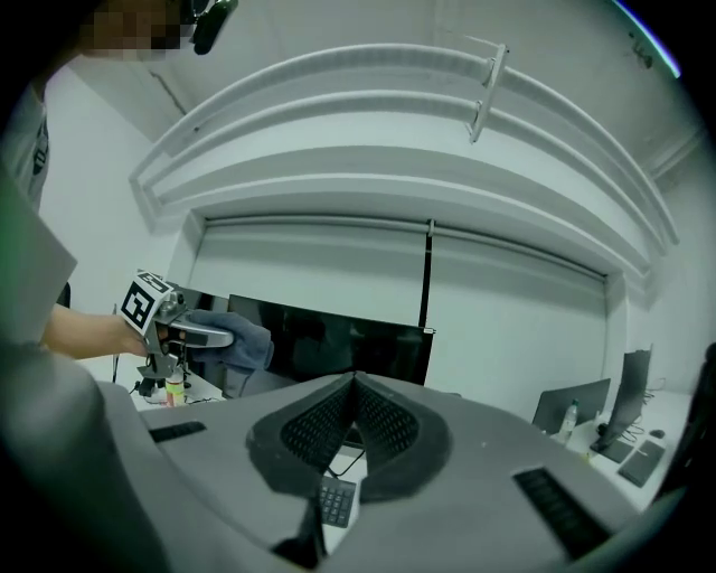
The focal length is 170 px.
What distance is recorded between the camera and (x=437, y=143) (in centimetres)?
61.9

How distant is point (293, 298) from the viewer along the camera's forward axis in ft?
2.980

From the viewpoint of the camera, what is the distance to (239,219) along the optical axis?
104.9 cm

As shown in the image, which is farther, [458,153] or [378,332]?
[458,153]

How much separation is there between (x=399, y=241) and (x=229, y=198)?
3.670 ft

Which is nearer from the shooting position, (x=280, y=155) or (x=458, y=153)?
(x=458, y=153)

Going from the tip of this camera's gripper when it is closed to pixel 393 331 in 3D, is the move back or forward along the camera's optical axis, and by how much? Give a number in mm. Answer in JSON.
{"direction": "forward", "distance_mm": 292}

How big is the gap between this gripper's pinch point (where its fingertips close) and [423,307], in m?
0.777

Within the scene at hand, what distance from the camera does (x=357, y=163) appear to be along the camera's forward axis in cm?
76.5

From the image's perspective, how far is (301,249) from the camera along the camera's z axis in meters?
0.961

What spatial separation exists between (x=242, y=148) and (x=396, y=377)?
1.528 metres

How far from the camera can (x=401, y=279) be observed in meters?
0.850

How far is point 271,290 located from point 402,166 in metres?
0.990

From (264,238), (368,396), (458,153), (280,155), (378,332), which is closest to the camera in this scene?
(368,396)

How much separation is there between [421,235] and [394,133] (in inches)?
21.77

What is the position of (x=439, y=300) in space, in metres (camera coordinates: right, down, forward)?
(0.410, 0.056, 0.799)

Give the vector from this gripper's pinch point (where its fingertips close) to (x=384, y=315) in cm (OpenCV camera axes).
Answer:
(14.1, 7.5, 72.0)

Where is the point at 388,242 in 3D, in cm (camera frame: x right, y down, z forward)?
(17.2, -25.7, 89.7)

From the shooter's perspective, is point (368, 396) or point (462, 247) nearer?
point (368, 396)

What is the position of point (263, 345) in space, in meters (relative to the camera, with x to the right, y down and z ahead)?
(-0.154, 0.092, 0.250)

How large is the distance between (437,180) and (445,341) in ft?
2.716

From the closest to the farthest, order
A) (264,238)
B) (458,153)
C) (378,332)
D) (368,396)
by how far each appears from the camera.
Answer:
(368,396) < (378,332) < (458,153) < (264,238)

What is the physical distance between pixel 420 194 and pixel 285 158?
0.754 meters

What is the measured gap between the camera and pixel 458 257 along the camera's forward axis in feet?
2.708

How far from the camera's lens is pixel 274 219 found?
39.51 inches

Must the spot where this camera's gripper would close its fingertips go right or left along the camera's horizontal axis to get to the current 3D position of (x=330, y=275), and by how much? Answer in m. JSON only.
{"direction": "left", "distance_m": 0.137}

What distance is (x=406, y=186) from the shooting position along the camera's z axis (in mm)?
712
